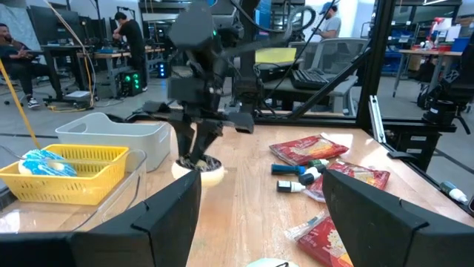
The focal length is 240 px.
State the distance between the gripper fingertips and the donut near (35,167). About 418 mm.
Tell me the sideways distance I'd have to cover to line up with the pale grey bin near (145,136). Something like 188 mm left.
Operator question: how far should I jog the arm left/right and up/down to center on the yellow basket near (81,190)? That's 250 mm left and 145 mm down.
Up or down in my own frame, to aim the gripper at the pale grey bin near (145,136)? Go down.
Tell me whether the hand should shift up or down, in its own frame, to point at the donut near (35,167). The gripper should go down.
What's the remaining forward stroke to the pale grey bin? 329 mm in the pointing direction.
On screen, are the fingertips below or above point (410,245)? In the picture, the fingertips are above point (410,245).
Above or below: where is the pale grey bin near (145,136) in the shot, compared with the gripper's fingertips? In the shot, the pale grey bin near (145,136) is above the gripper's fingertips.
